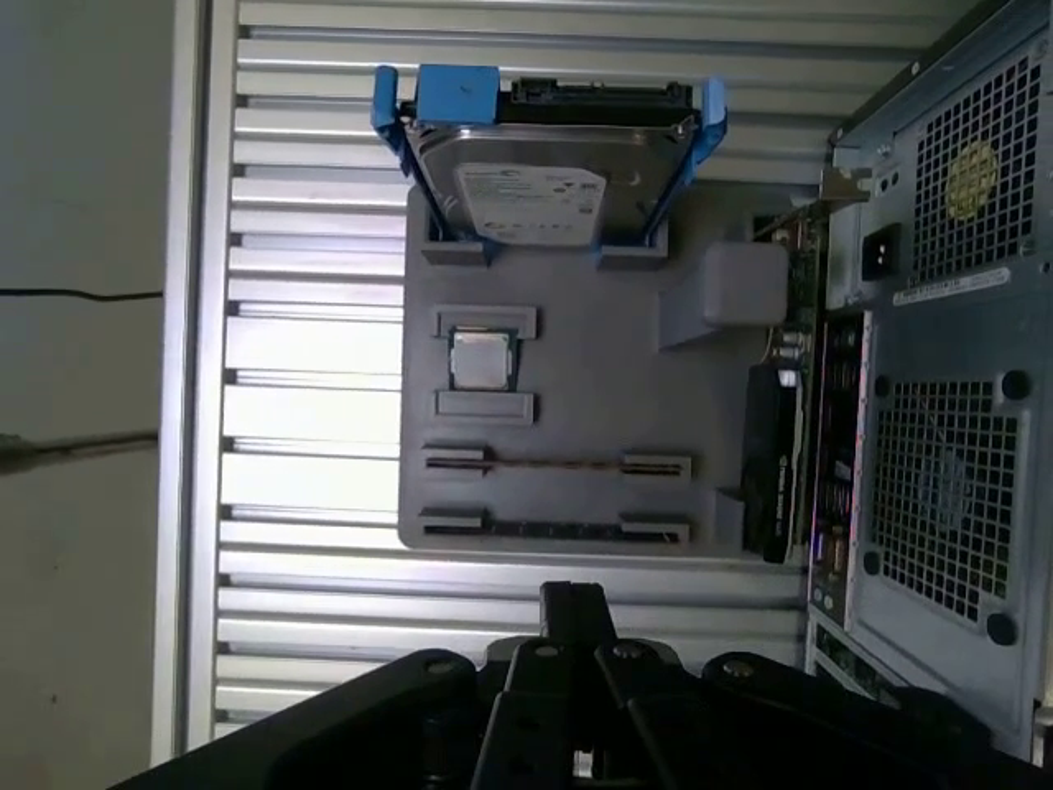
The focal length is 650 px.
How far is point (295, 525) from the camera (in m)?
0.372
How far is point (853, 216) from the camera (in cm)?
35.2
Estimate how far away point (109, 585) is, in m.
1.196
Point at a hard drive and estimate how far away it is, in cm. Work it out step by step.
Location: (543, 163)
Edges: (393, 150), (697, 166)
Size in pixels = √((697 - 393)² + (166 - 150)²) = 304 px
True size ≈ 11.1 cm
Depth = focal length · true size / size in pixels = 650 · 11.1 / 304 = 23.7 cm
